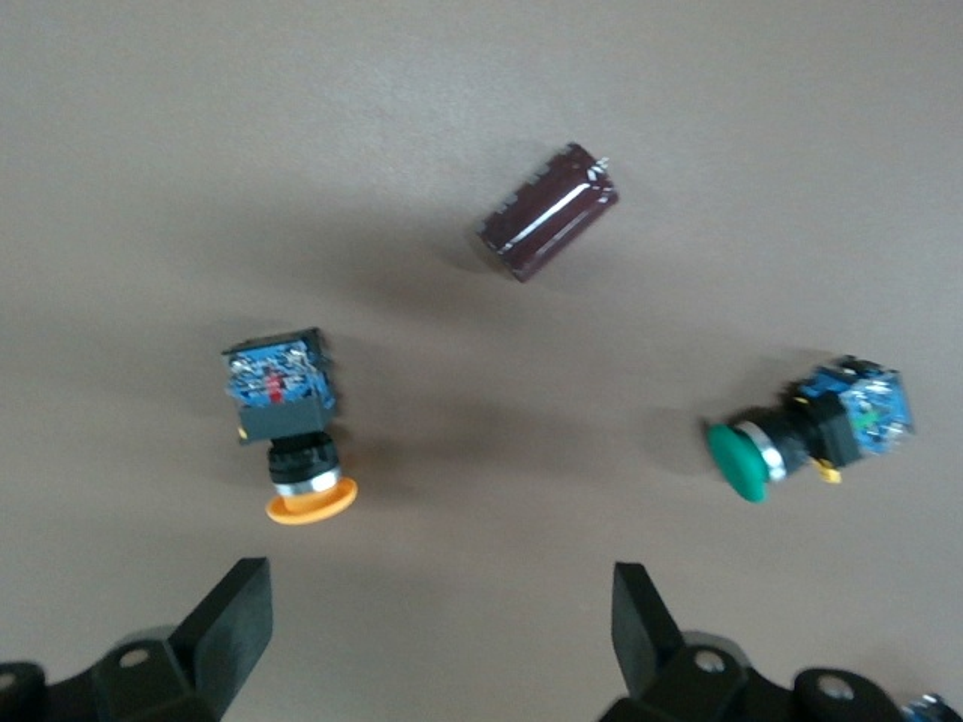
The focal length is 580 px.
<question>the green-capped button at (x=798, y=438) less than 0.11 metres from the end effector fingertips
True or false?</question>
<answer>false</answer>
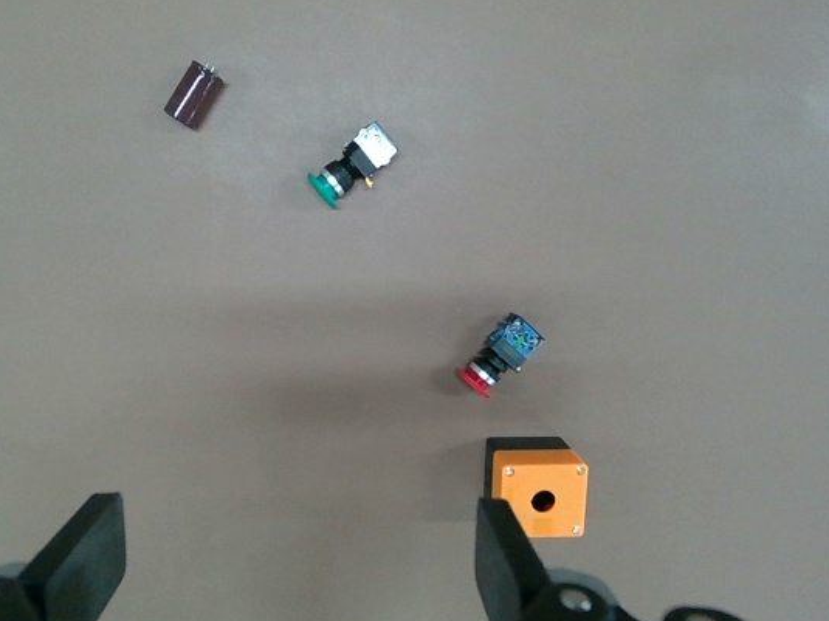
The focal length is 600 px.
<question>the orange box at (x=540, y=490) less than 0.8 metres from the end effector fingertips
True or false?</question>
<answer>true</answer>
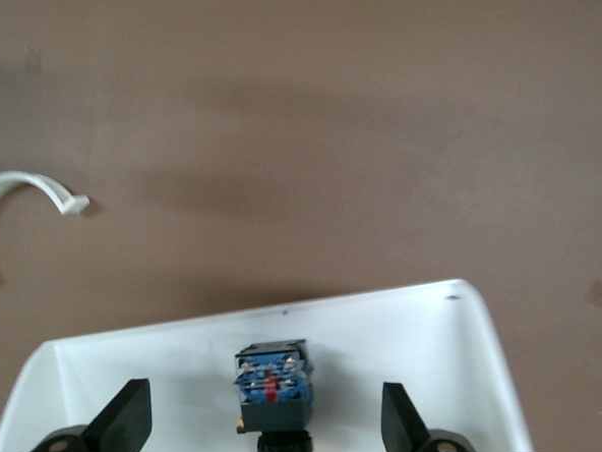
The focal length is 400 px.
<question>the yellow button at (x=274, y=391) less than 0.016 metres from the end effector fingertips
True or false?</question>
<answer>false</answer>
